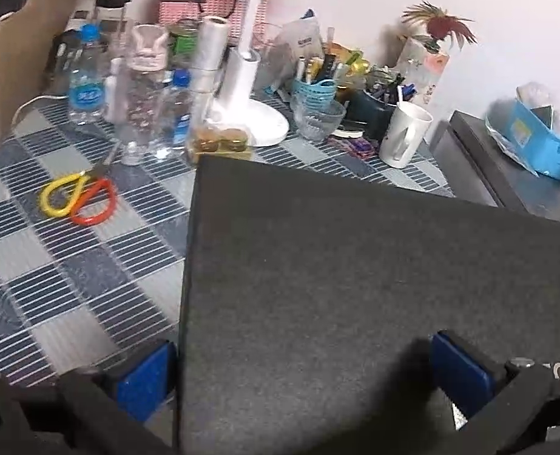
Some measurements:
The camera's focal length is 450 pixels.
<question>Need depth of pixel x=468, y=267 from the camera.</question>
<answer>Estimated at 7 in.</answer>
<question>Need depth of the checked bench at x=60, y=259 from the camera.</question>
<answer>Estimated at 20 in.</answer>
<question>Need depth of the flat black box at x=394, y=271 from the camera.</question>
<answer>Estimated at 6 in.</answer>
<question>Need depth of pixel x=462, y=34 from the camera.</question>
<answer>Estimated at 36 in.</answer>
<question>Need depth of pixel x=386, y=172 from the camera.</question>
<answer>Estimated at 34 in.</answer>
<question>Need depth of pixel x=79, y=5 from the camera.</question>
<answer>Estimated at 37 in.</answer>
